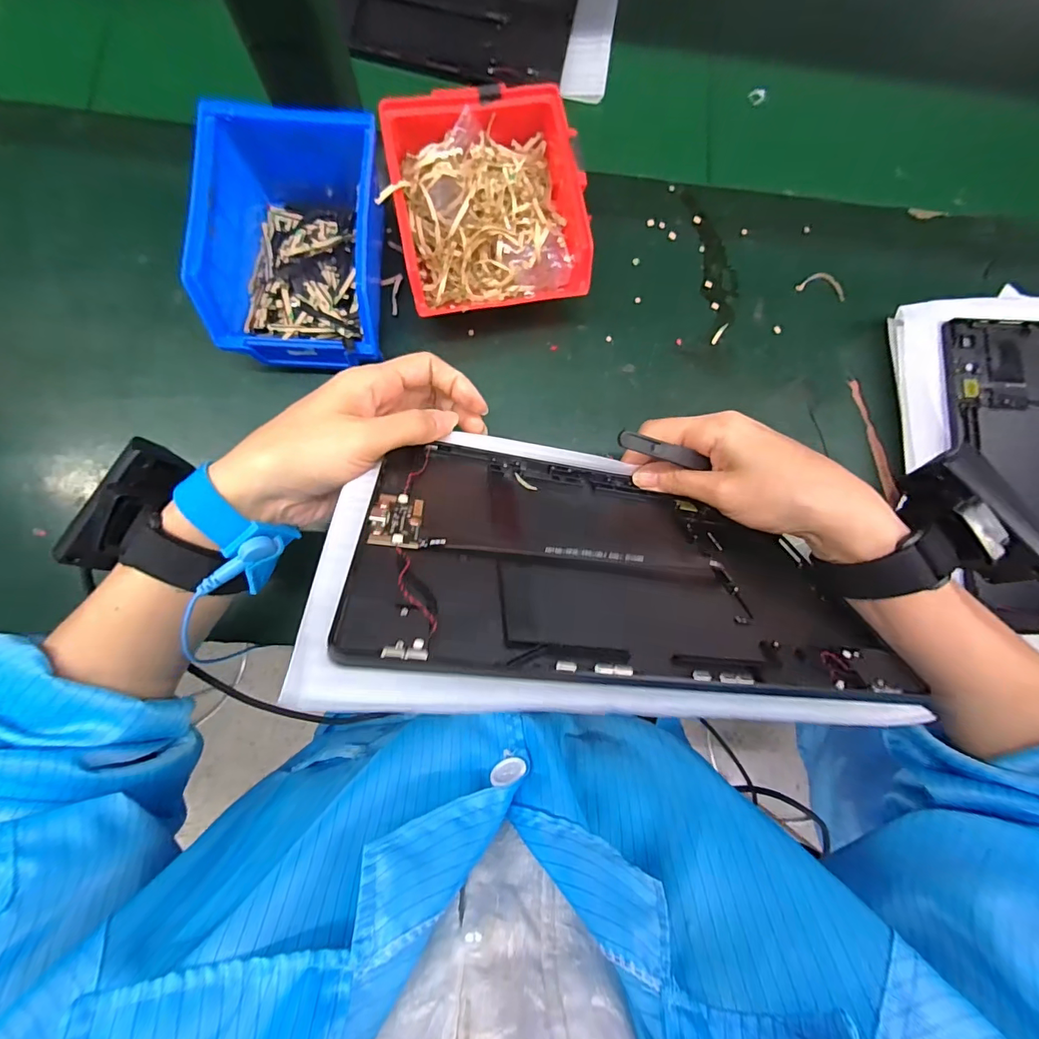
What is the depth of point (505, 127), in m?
0.29
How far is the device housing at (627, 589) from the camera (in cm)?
22.2
